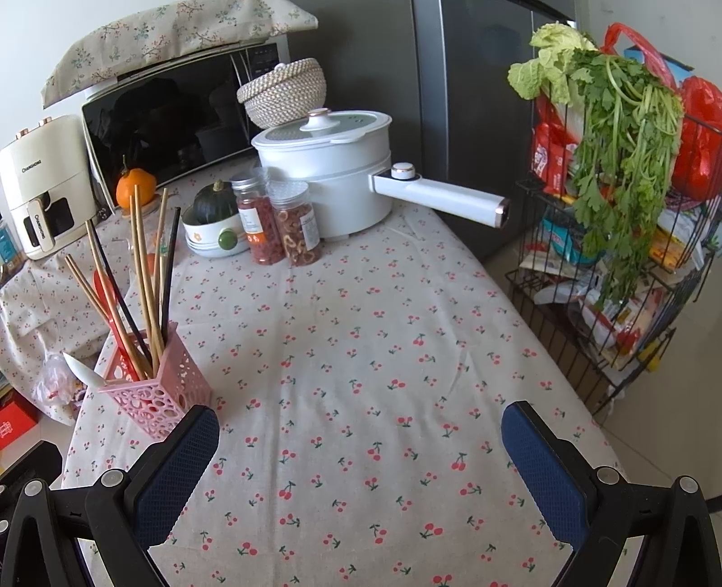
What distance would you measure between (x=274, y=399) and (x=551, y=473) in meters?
0.316

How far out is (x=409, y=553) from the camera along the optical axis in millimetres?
205

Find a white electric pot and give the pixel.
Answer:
[334, 167]

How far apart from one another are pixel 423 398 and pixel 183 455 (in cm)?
28.1

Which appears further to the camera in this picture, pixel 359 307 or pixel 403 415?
pixel 359 307

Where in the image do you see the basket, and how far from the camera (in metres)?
(156,391), 0.250 metres

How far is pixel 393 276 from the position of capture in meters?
0.478

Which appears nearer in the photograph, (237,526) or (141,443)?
(237,526)

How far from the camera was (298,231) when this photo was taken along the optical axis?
18.94 inches

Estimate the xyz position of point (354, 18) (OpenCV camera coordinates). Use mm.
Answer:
(-23, -683, 591)

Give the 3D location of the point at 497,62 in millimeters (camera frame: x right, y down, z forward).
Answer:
(318, -572, 598)

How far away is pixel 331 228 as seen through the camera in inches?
21.05

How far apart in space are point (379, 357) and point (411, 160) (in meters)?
0.537

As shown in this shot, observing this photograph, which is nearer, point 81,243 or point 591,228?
point 591,228

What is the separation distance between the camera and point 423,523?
224 millimetres

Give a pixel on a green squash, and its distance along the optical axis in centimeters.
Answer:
(215, 202), 52.6 centimeters

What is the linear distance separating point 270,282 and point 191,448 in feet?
1.444

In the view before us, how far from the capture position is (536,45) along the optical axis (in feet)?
0.915

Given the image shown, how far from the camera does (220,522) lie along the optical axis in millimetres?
235

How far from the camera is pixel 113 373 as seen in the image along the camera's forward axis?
256 millimetres
